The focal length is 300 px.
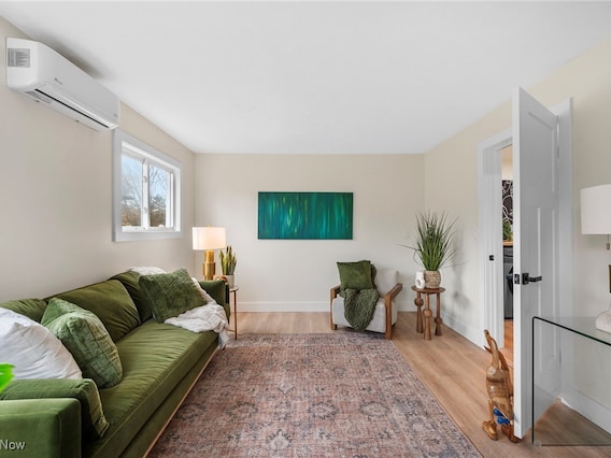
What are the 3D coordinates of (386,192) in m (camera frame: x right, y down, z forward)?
(1.23, -0.55, 4.56)

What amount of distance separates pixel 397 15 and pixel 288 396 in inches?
102

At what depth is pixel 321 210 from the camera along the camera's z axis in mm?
4532

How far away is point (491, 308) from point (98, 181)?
3883 mm

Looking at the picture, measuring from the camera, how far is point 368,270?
3949 millimetres

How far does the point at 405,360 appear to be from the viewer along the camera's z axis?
2.87m

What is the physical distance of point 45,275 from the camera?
2029 mm

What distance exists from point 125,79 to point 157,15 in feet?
2.99

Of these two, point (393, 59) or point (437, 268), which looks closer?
point (393, 59)

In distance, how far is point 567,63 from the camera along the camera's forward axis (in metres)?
2.11

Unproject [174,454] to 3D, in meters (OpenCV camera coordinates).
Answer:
(-0.73, 1.26, 1.71)

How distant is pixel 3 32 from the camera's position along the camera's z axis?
175cm

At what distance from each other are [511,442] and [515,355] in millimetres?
509

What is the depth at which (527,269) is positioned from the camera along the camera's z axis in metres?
1.81

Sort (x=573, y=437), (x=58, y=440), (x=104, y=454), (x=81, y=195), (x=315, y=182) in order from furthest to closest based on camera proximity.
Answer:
(x=315, y=182) > (x=81, y=195) > (x=573, y=437) > (x=104, y=454) > (x=58, y=440)

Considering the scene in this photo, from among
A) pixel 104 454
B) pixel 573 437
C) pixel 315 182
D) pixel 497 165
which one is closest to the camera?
pixel 104 454

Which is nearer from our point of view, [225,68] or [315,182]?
[225,68]

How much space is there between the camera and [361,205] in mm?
4573

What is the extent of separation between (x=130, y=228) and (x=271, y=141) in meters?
1.94

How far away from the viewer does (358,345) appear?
10.7ft

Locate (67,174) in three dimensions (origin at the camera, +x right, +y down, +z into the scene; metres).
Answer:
(-1.72, -0.39, 2.21)

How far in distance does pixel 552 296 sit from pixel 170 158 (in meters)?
4.01

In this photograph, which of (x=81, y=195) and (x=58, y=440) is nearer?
(x=58, y=440)
